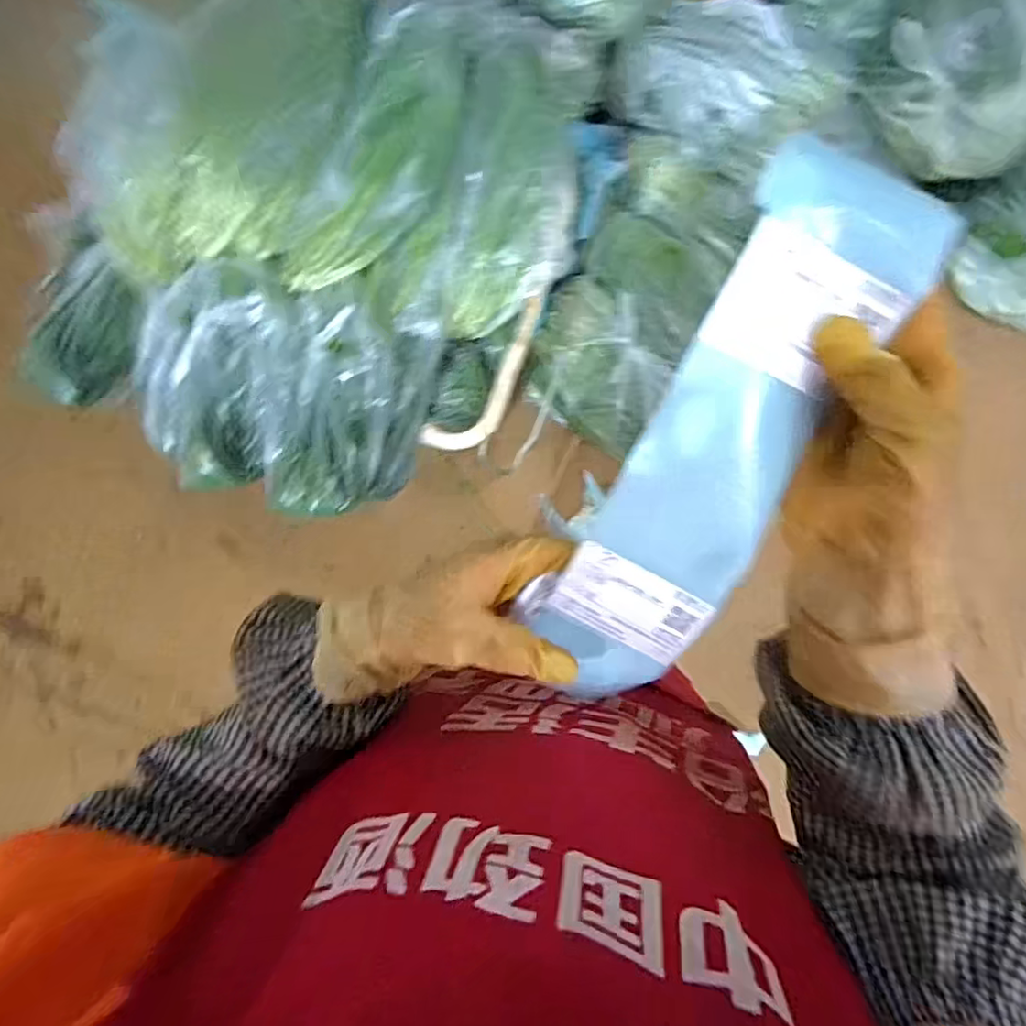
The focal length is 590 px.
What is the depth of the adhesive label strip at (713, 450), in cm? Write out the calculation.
Edge pixels: (884, 169), (582, 695)
Physical size ≈ 28.6 cm
Size in the image = √((884 - 582)² + (695 - 169)²) = 607 px
Distance from the camera = focal length × physical size / size in the image = 590 × 28.6 / 607 = 27.8 cm
